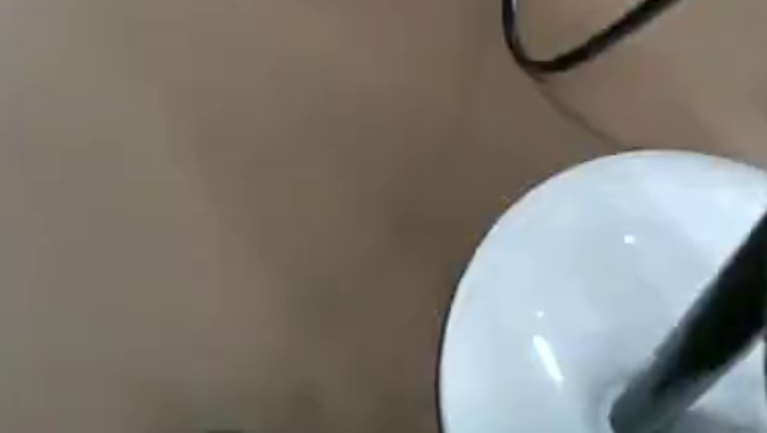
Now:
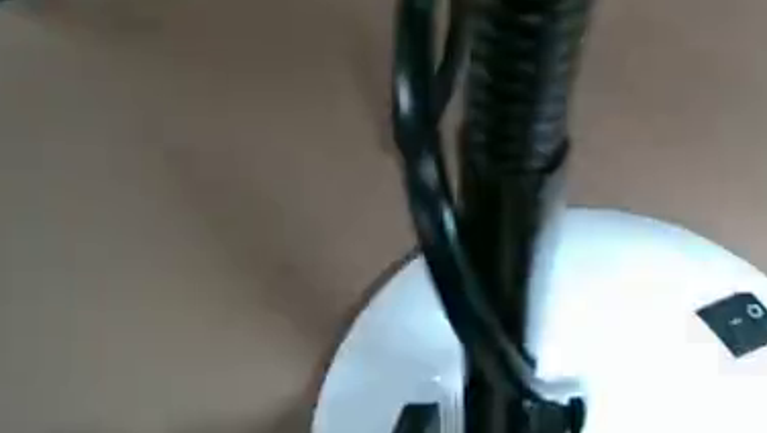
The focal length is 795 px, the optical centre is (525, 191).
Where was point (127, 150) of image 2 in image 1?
[234, 56]
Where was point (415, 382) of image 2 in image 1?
[540, 305]
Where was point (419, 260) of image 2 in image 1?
[535, 187]
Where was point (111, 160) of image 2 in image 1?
[218, 65]
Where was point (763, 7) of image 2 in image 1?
out of view
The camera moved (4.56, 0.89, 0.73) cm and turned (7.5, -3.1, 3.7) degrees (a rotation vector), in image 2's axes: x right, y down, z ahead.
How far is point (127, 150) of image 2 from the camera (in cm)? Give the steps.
In image 1: (234, 56)
Lens distortion: small
Without the rotation = (234, 56) rotated by (-7.5, 3.1, -3.7) degrees = (281, 180)
Parallax in x = 281 - 127 = 154 px
Pixels from centre = 281 - 525 = -244 px
Depth = (focal length * move right - pixels from centre * move ahead) / parallax = (795 * 4.56 - (-244) * 0.73) / 154 = (3625.2 - (-178.12)) / 154 = 3803.32 / 154 = 24.7 cm
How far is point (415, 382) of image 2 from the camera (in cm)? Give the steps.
In image 1: (540, 305)
Lens distortion: small
Without the rotation = (540, 305) rotated by (-7.5, 3.1, -3.7) degrees = (595, 412)
Parallax in x = 595 - 415 = 180 px
Pixels from centre = 595 - 525 = 70 px
Depth = (focal length * move right - pixels from centre * move ahead) / parallax = (795 * 4.56 - 70 * 0.73) / 180 = (3625.2 - 51.1) / 180 = 3574.1 / 180 = 19.9 cm
